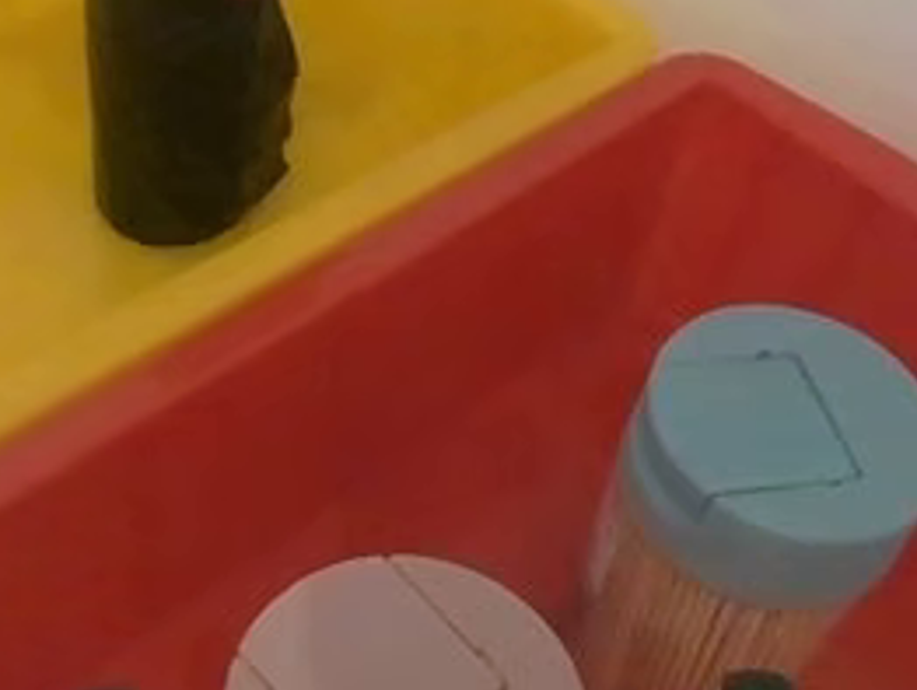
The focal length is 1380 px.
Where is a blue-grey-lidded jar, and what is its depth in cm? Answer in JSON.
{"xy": [778, 474], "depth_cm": 21.8}
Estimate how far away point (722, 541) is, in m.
0.219
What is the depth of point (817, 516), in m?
0.214
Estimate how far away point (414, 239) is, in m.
0.272
